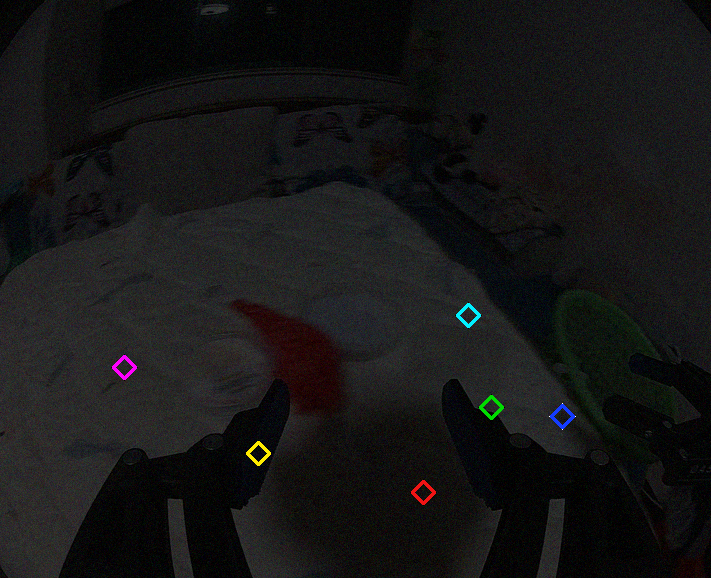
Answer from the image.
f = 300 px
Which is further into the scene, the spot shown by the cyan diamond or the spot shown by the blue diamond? Of the spot shown by the cyan diamond and the spot shown by the blue diamond, the one sitting further away is the spot shown by the cyan diamond.
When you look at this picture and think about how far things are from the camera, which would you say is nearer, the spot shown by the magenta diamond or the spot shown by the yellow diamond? The nearer to the camera, of the spot shown by the magenta diamond and the spot shown by the yellow diamond, is the spot shown by the yellow diamond.
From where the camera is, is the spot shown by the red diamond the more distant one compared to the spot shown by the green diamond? Nope
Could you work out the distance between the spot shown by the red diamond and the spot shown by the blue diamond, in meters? Going straight from the spot shown by the red diamond to the spot shown by the blue diamond covers 0.146m.
